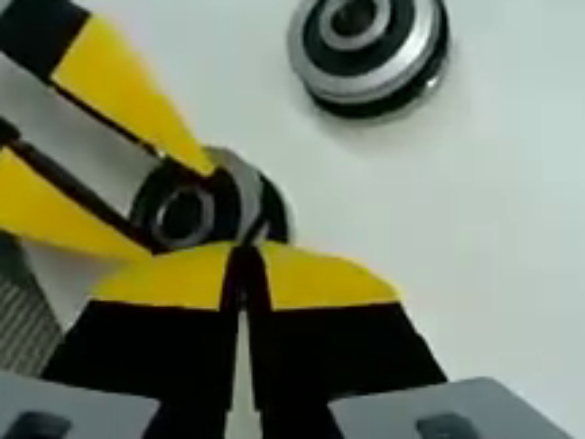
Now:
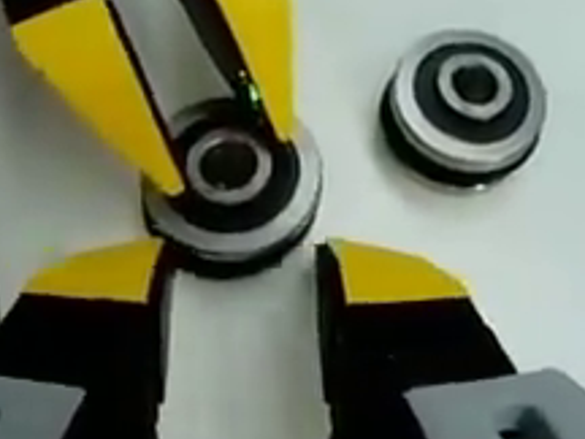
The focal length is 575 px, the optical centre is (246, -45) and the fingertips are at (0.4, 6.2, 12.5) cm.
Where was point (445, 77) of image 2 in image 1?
[326, 29]
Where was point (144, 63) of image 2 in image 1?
[83, 177]
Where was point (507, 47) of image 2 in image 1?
out of view
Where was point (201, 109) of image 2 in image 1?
[148, 184]
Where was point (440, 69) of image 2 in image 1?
[319, 25]
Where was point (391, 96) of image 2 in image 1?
[298, 69]
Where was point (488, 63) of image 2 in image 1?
out of view
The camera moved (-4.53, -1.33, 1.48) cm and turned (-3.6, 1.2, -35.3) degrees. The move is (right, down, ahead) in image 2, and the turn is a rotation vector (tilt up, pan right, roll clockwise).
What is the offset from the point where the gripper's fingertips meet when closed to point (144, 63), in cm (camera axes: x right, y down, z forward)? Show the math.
In image 1: (83, 177)
Lens distortion: too large to triangulate
Depth ≈ 16.8 cm
Right of the camera = (x - centre x) * depth / focal length = (144 - 246) * 16.8 / 575 = -3.0 cm
Down from the camera = (y - centre y) * depth / focal length = (63 - (-45)) * 16.8 / 575 = 3.2 cm
From the fingertips = (right, down, depth) - fingertips = (-3.0, 3.2, 16.8) - (0.4, 6.2, 12.5) = (-3.4, -3.0, 4.3) cm
Between the fingers? no
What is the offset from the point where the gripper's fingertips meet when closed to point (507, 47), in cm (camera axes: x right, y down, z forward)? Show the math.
In image 1: out of view, so can't triangulate
Depth ≈ 14.2 cm
Right of the camera ≈ 7.0 cm
Down from the camera ≈ 2.5 cm
From the fingertips = (right, down, depth) - fingertips = (7.0, 2.5, 14.2) - (0.4, 6.2, 12.5) = (6.6, -3.7, 1.7) cm
Between the fingers? no
